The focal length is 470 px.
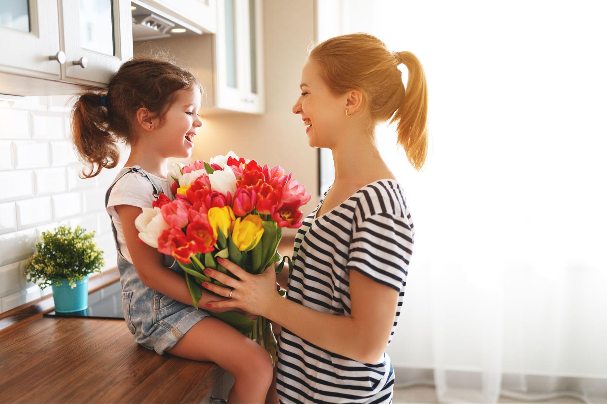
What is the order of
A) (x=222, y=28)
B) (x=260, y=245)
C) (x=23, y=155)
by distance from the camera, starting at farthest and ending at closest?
(x=222, y=28) → (x=23, y=155) → (x=260, y=245)

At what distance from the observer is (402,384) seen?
9.10 feet

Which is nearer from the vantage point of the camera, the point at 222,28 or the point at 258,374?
the point at 258,374

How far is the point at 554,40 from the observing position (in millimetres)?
2416

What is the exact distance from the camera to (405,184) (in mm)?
2680

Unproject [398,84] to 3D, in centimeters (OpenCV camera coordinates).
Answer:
(23, -28, 113)

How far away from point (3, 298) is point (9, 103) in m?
0.58

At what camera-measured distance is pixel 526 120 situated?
8.20ft

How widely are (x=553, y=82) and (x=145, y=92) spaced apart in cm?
211

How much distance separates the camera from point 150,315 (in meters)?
1.15

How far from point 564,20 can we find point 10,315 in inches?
107

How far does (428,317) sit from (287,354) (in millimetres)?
1811

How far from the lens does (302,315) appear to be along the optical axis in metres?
1.02

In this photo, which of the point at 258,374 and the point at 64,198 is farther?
the point at 64,198

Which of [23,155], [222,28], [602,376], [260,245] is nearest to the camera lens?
[260,245]

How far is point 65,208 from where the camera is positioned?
5.42 ft

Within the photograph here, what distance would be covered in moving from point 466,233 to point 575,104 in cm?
86

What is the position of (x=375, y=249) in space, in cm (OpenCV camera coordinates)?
(14, 9, 94)

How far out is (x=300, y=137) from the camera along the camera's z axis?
271 cm

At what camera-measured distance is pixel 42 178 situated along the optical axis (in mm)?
1549

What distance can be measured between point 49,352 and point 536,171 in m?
2.36

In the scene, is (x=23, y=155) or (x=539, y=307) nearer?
(x=23, y=155)

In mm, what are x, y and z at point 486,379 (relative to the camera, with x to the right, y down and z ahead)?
(1021, 992, 2637)
